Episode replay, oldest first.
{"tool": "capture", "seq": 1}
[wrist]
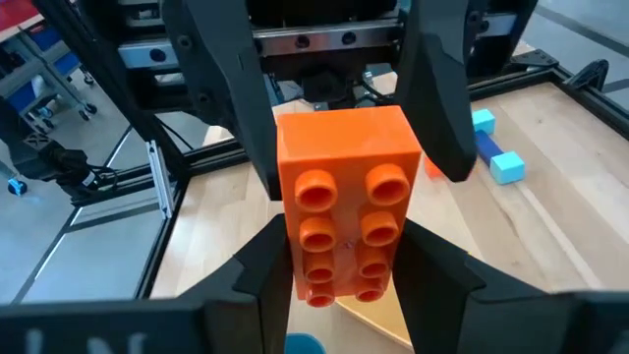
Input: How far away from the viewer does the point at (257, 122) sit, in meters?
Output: about 0.098 meters
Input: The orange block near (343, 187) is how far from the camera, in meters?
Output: about 0.075 meters
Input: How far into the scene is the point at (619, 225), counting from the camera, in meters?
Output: about 0.350 meters
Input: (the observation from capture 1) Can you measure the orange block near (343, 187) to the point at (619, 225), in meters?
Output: about 0.437 meters
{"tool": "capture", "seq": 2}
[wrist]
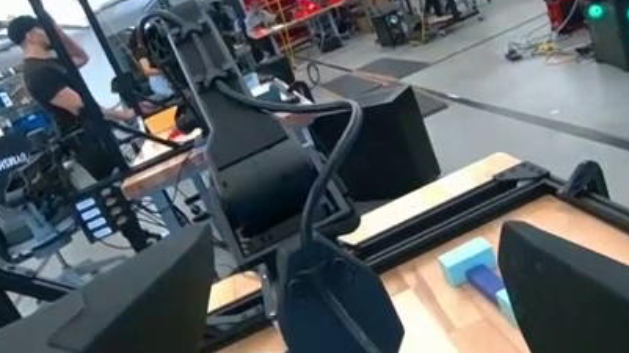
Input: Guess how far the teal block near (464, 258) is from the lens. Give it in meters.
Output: about 0.606 meters
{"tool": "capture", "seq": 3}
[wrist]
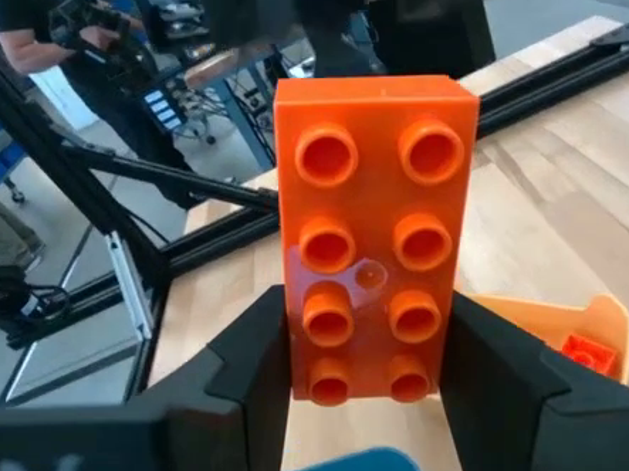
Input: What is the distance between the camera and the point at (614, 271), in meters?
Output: about 0.370 meters
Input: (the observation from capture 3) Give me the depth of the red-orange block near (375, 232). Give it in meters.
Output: about 0.079 meters
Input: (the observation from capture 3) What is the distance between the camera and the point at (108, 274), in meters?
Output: about 0.727 meters
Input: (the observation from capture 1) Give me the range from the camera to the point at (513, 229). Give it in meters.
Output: about 0.383 meters
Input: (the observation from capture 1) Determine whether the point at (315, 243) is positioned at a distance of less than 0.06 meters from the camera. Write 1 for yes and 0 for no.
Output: 0
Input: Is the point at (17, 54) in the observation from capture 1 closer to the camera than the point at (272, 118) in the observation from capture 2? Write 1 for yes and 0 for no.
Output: 0
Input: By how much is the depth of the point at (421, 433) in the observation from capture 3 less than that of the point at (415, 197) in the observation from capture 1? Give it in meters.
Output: 0.116 meters
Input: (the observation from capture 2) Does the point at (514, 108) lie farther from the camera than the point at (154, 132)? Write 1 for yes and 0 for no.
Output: 1
